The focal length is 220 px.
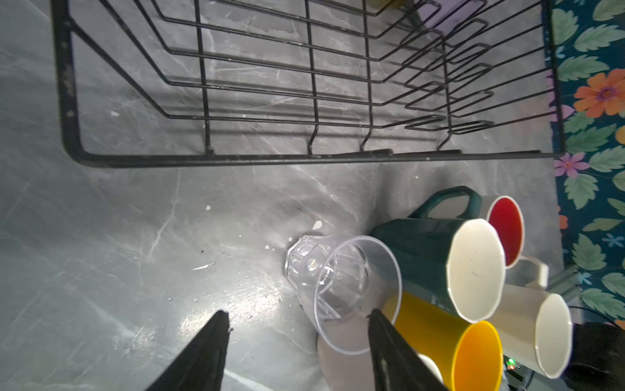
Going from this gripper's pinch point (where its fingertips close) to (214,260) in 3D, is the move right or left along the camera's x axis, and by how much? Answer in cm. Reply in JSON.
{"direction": "left", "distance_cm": 8.1}

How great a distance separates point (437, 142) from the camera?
34.3 cm

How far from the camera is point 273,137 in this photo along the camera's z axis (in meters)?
0.236

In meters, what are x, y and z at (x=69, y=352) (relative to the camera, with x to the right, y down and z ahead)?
(-0.178, 0.112, 0.168)

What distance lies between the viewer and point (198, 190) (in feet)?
0.677

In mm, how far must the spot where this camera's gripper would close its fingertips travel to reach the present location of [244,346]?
162

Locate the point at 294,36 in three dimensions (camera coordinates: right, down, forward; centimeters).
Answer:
(-0.6, -17.1, 24.6)

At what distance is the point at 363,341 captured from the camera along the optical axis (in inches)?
7.03

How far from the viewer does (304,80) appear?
9.86 inches

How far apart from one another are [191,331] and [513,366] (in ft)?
1.657

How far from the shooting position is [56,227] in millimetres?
167

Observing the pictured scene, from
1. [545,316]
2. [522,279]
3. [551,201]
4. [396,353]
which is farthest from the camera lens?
[551,201]

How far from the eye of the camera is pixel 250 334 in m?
0.221

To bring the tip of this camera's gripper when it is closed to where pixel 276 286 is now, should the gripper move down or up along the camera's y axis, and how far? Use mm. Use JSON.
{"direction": "down", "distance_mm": 38}

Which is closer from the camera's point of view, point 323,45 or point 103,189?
point 103,189

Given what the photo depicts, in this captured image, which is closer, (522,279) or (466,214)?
(466,214)

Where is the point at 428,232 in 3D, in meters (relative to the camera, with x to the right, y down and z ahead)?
(0.119, 0.030, 0.202)

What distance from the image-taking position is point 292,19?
24.6 centimetres

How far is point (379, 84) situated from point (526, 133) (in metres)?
0.401

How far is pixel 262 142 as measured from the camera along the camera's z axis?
0.757 feet

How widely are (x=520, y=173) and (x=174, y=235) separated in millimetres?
620

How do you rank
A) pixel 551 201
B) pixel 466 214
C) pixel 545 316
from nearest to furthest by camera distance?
pixel 466 214
pixel 545 316
pixel 551 201

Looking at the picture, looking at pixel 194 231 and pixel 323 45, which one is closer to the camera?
pixel 194 231

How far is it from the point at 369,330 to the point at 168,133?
0.693 feet

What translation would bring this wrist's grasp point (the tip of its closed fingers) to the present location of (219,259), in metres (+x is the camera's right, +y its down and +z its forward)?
(-0.077, 0.005, 0.118)

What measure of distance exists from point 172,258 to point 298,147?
0.162m

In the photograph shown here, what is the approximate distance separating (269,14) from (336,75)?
95 millimetres
